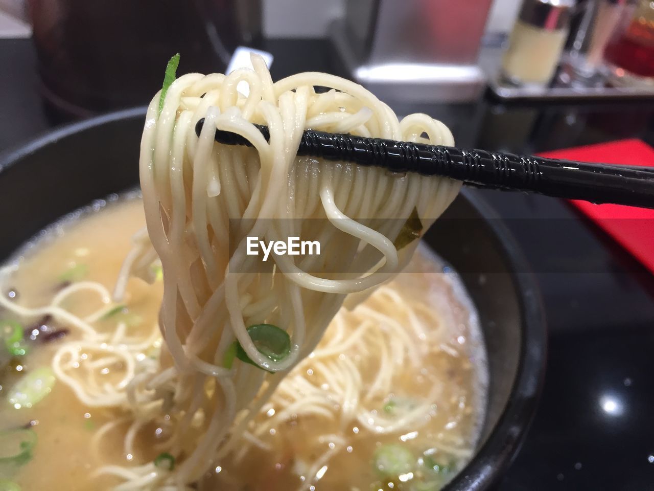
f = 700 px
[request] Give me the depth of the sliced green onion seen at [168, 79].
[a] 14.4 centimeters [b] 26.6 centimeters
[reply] a
